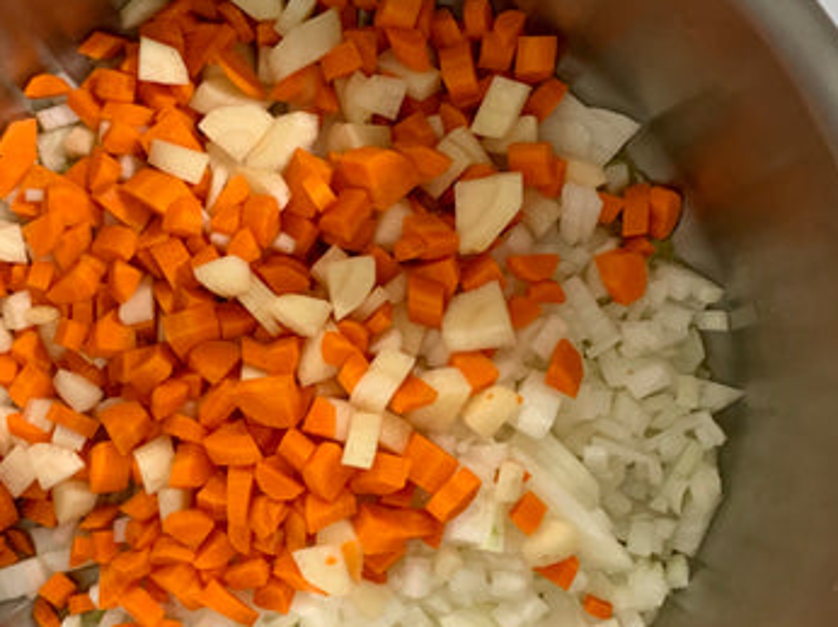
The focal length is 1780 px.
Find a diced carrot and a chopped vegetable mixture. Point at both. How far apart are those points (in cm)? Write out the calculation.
Diced carrot: pixel (238, 507), depth ≈ 51.2 cm
Chopped vegetable mixture: pixel (323, 378), depth ≈ 51.8 cm
Gap in the image plane ≈ 4.4 cm
Depth gap = 51.8 - 51.2 = 0.6 cm
Straight-line distance = sqrt(gap in the image plane^2 + depth gap^2) = sqrt(4.4^2 + 0.6^2) = 4.4 cm
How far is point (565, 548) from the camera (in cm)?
51.4
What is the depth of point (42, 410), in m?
0.533
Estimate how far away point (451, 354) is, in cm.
52.2
